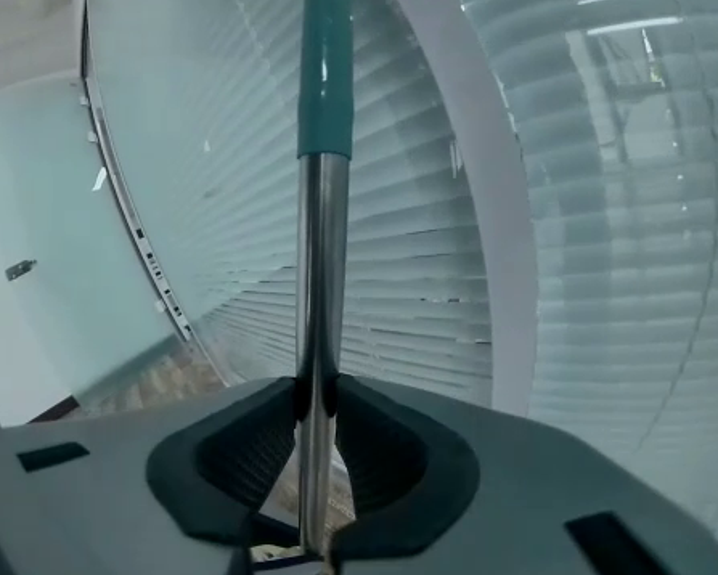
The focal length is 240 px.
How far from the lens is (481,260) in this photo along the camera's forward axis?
168mm

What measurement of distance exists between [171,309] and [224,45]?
80.35 inches

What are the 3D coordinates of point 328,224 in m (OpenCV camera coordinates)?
(-0.012, -0.026, 0.096)

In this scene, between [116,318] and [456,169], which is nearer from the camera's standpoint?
[456,169]

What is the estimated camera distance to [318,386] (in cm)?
10.7

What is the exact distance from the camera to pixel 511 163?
0.392 ft

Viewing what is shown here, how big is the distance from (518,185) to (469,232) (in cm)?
4.5

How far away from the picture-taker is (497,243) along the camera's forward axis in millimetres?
147

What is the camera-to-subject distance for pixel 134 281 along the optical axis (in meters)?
1.361

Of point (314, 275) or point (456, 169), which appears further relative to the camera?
point (456, 169)

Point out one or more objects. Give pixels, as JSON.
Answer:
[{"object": "teal grip", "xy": [325, 60]}]

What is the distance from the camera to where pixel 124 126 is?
16.16 inches

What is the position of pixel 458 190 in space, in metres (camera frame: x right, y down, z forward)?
(0.068, -0.063, 0.150)

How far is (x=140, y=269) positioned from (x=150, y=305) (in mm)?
301

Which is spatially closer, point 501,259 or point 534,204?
point 534,204

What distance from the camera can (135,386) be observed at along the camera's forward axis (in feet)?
3.877

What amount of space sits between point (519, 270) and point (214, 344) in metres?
0.978

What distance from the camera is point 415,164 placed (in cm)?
15.5
